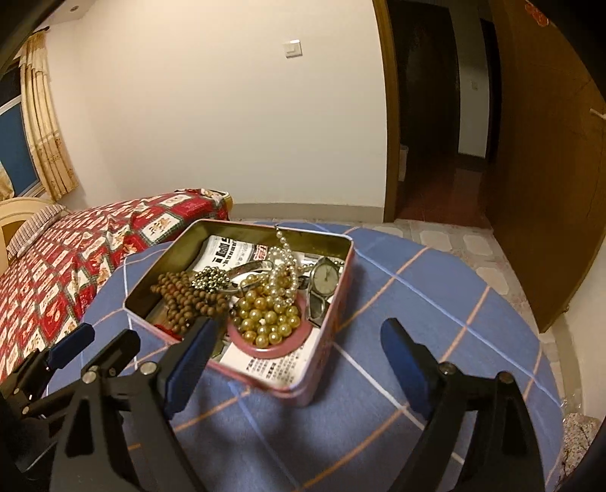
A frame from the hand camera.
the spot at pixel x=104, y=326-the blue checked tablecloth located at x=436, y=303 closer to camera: the blue checked tablecloth located at x=436, y=303
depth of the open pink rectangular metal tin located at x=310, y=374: 13.3 cm
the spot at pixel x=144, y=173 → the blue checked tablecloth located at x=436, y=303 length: 213.0 cm
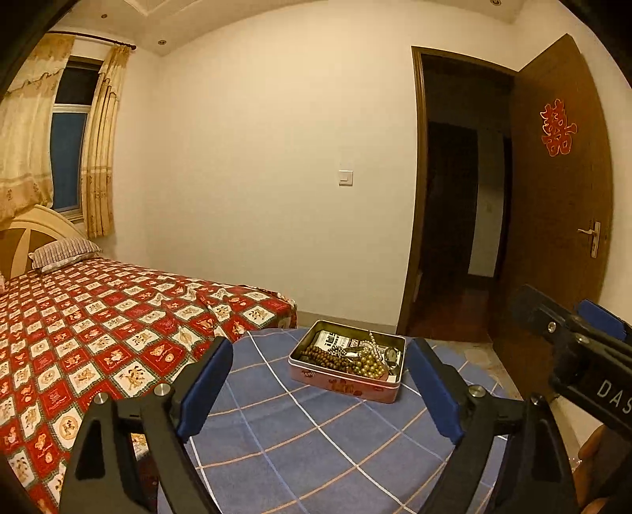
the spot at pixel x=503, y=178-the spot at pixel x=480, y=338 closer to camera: the spot at pixel x=480, y=338
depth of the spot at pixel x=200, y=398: 8.0 cm
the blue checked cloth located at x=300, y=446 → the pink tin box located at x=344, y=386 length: 13.5 cm
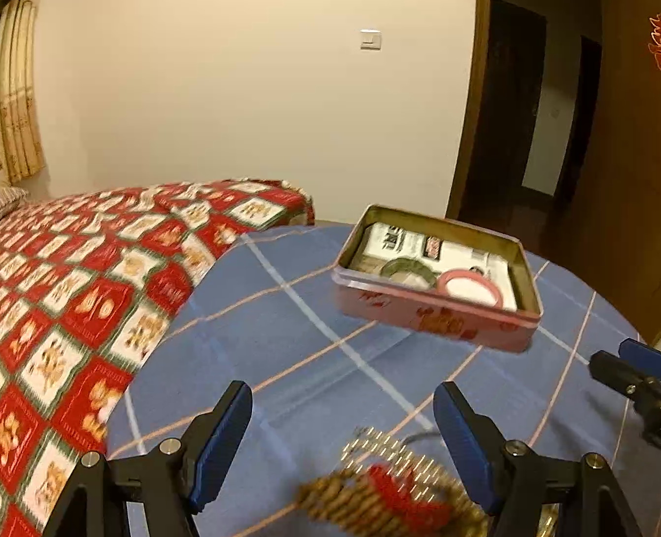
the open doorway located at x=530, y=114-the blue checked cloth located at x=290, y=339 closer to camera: the blue checked cloth
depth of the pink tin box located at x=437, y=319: 25.3 cm
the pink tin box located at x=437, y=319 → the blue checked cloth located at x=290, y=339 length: 13.1 cm
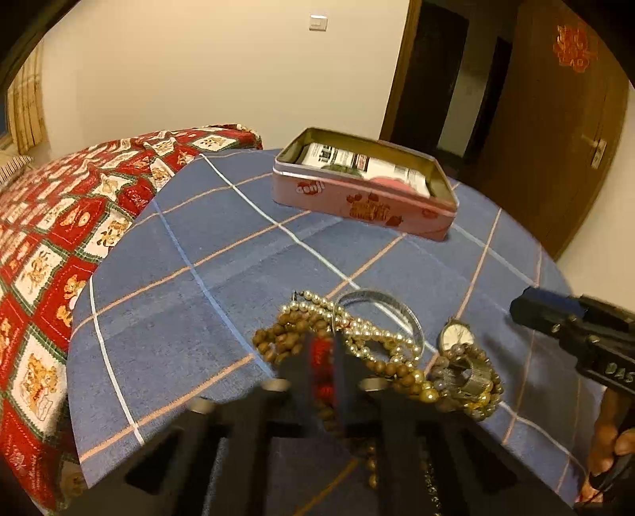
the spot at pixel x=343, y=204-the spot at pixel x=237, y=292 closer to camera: the spot at pixel x=237, y=292
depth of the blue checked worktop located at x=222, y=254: 19.2 cm
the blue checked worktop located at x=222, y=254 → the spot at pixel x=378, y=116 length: 135.2 cm
